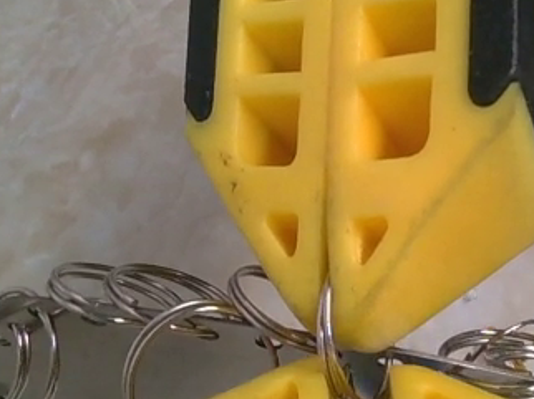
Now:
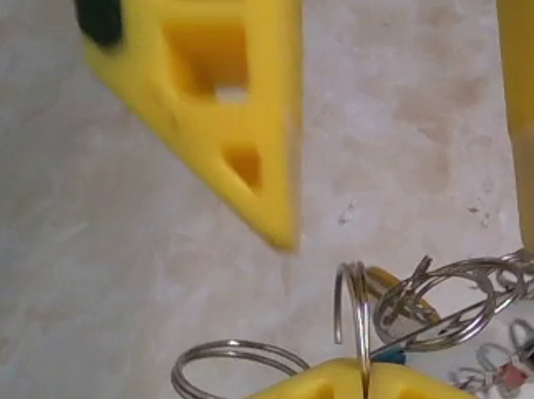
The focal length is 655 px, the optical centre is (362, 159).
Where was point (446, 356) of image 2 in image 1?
out of view
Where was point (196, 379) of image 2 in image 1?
out of view
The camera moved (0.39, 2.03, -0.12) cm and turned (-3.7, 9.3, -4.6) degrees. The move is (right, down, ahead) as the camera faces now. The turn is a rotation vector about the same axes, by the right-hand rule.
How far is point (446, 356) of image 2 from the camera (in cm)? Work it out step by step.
Same point in image 1: out of view, so can't triangulate
Estimated depth: about 31.9 cm
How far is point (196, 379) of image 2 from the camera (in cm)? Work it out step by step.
Same point in image 1: out of view, so can't triangulate
Estimated depth: about 30.9 cm
